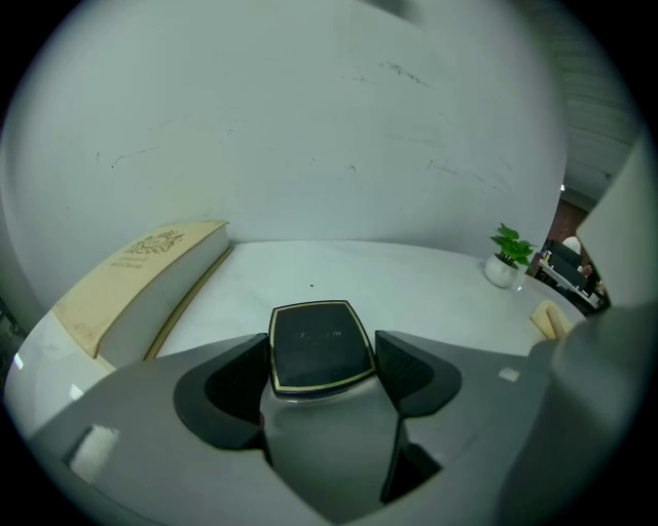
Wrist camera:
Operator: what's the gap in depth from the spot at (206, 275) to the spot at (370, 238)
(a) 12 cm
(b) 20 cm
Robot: a
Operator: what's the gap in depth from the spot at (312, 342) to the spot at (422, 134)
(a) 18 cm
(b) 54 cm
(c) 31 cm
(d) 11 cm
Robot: d
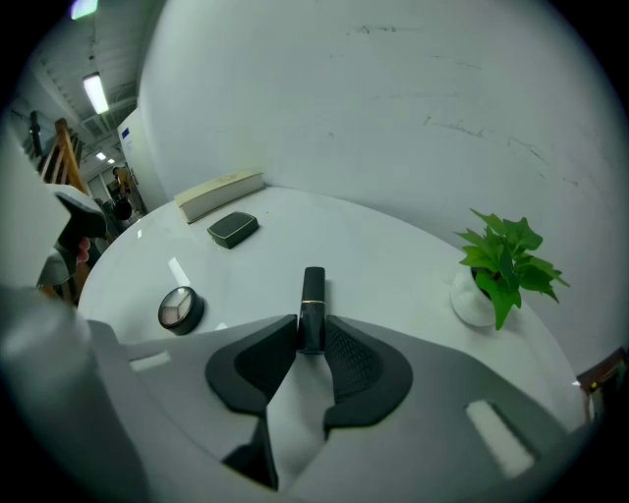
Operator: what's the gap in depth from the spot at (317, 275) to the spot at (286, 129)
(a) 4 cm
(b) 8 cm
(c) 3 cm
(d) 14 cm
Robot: d
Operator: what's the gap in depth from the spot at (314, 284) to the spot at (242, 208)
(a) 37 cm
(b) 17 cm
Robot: b
